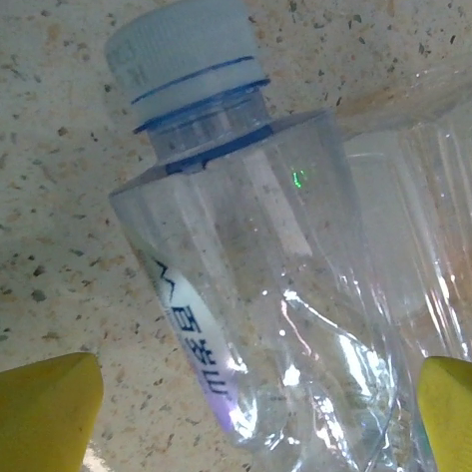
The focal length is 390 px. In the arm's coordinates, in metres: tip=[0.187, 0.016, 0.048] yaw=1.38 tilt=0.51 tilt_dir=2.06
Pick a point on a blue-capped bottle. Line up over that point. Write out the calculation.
Blue-capped bottle: at (240, 223)
Spot straight below the gripper: (212, 317)
Error right in the picture ~ -0.009 m, ignoring height (the point only appears right of the landing spot because of the viewpoint)
Error up in the picture ~ 0.039 m
Picture right, in the arm's axes = (cos(yaw), sin(yaw)) = (cos(1.38), sin(1.38)) = (0.190, 0.982)
Picture up, in the arm's axes = (-sin(yaw), cos(yaw)) = (-0.982, 0.190)
Move = error right * picture right + error up * picture up = -0.009 * (0.190, 0.982) + 0.039 * (-0.982, 0.190) = (-0.040, -0.001) m
Goal = tip + move = (0.187, 0.016) + (-0.040, -0.001) = (0.147, 0.015) m
Distance to move = sqrt((-0.040)**2 + (-0.001)**2) = 0.040 m
Lined up before moving (within 0.02 m)? 0.040 >= 0.02, so no
